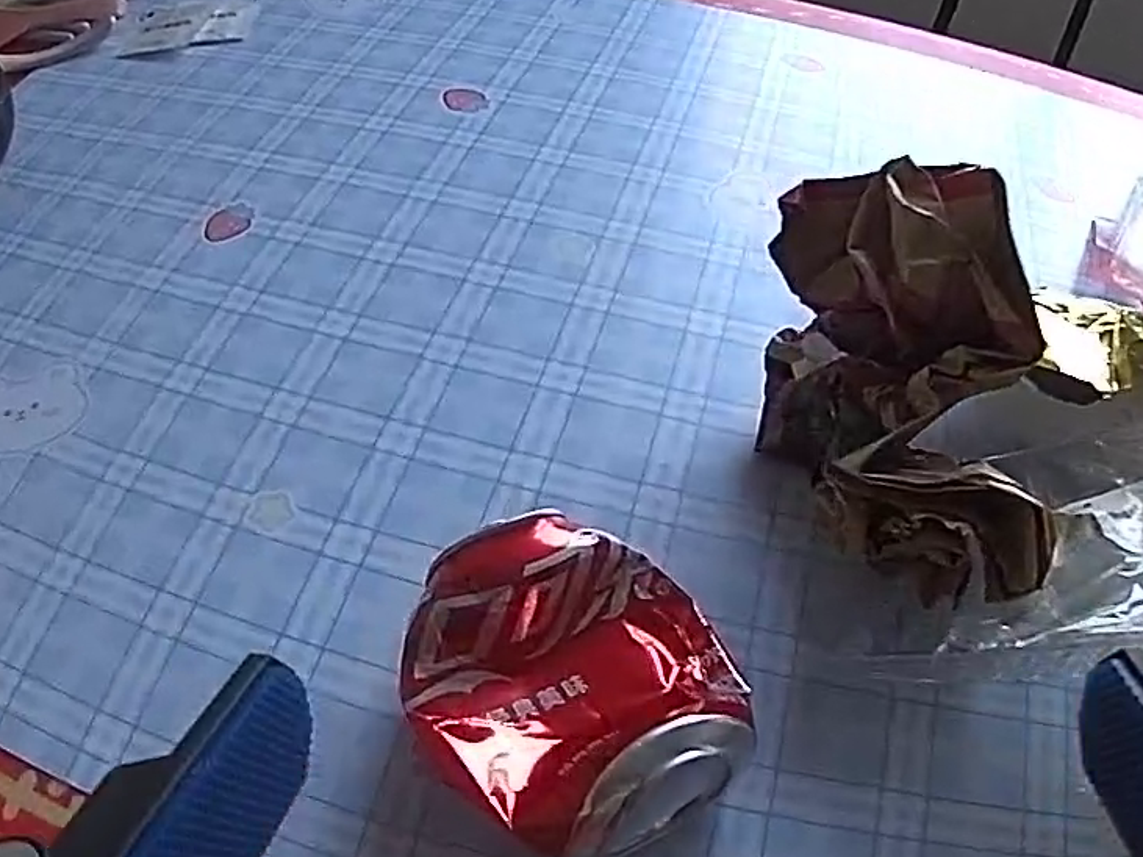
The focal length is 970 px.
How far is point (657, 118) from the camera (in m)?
0.534
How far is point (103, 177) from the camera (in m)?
0.440
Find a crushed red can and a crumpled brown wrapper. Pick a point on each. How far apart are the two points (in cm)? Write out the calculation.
Crushed red can: pixel (576, 684), depth ≈ 27.6 cm
Crumpled brown wrapper: pixel (901, 363), depth ≈ 33.3 cm
Gap across the image ≈ 14.4 cm
Depth gap = 33.3 − 27.6 = 5.7 cm
Straight-line distance = √(gap across the image² + depth gap²) = √(14.4² + 5.7²) = 15.5 cm
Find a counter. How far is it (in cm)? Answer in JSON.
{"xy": [385, 207], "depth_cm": 44.9}
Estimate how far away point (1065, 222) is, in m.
0.525
